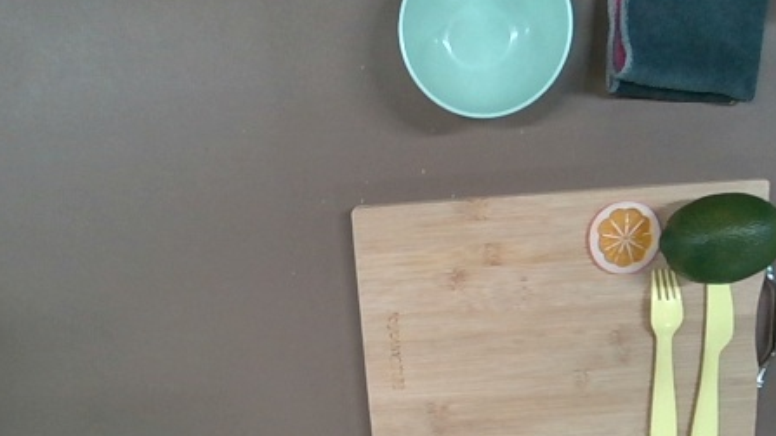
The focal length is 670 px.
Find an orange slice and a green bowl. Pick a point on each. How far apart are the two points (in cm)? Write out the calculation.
Orange slice: pixel (625, 226), depth ~ 52.9 cm
Green bowl: pixel (486, 13), depth ~ 49.3 cm
Gap across the image ~ 19.2 cm
Depth gap = 52.9 - 49.3 = 3.6 cm
Total distance = sqrt(gap across the image**2 + depth gap**2) = sqrt(19.2**2 + 3.6**2) = 19.5 cm
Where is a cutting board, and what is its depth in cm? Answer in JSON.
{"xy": [509, 351], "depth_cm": 56.0}
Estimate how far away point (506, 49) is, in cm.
50.0
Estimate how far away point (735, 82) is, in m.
0.496
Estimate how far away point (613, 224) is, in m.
0.529
